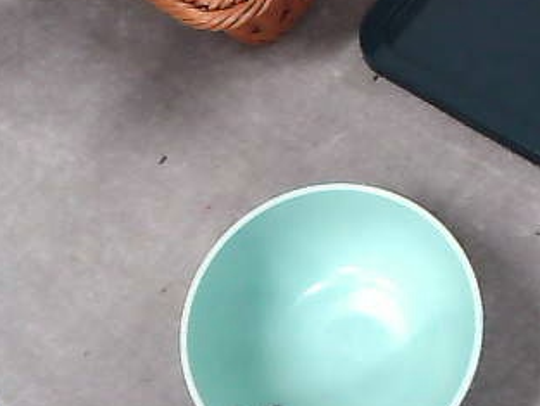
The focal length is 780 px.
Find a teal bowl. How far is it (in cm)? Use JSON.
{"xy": [335, 310], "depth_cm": 35.8}
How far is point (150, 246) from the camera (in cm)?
40.7
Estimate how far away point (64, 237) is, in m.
0.43
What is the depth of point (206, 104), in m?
0.43
